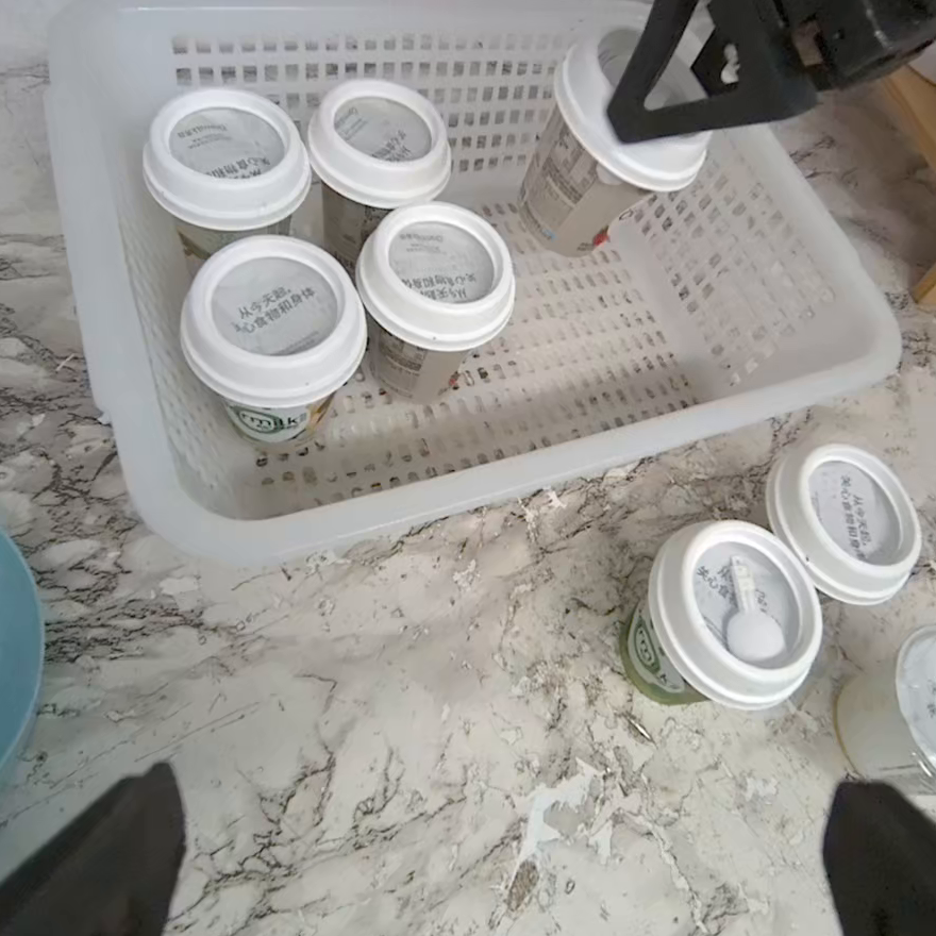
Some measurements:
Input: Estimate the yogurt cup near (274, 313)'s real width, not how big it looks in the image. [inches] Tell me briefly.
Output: Probably around 2.6 inches.
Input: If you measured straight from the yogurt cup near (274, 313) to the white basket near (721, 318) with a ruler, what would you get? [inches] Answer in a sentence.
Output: I'd say 9.9 inches.
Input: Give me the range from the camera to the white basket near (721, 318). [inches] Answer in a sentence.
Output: That's 16.1 inches.
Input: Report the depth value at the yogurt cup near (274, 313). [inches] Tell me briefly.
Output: Roughly 10.9 inches from the viewpoint.
